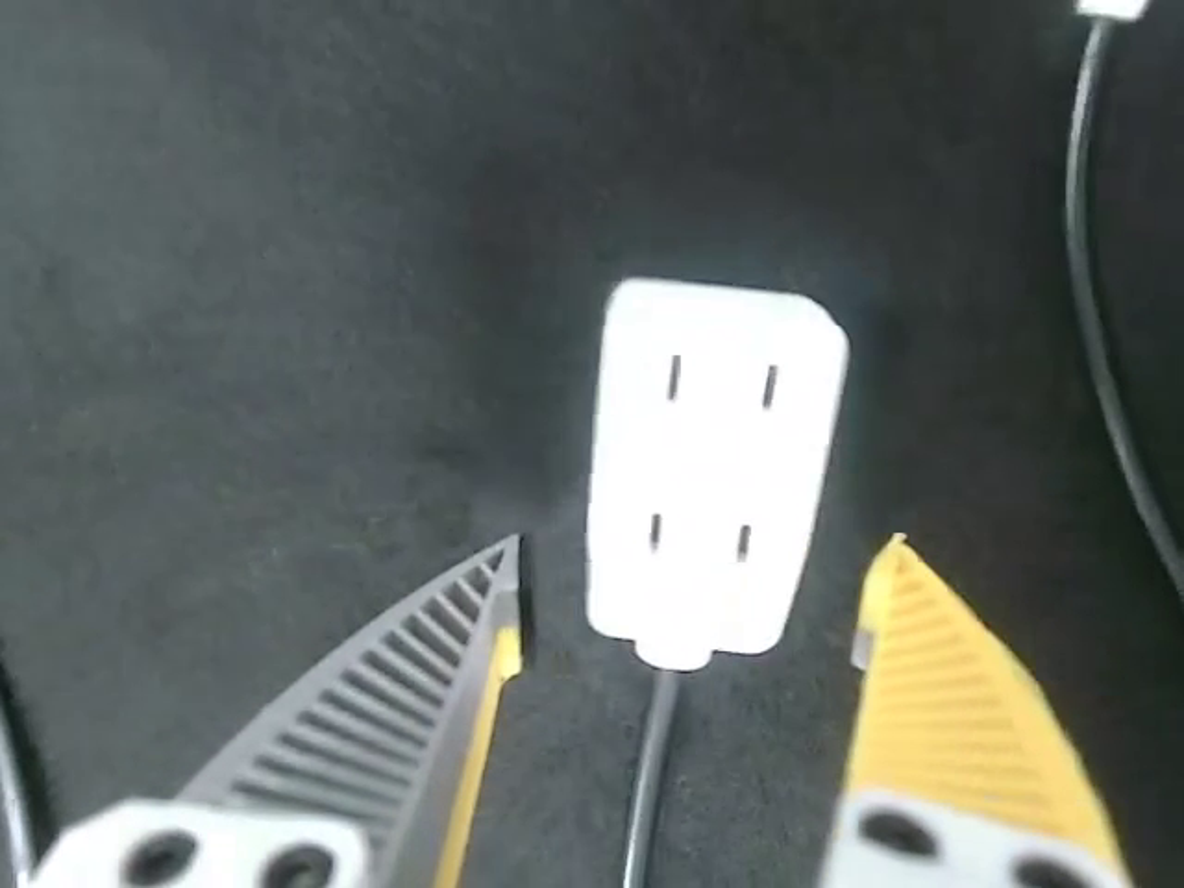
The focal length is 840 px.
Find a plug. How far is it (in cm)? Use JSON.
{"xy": [722, 378], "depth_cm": 10.3}
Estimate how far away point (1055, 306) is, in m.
0.118
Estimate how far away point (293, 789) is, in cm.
8.0
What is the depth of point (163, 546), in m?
0.141
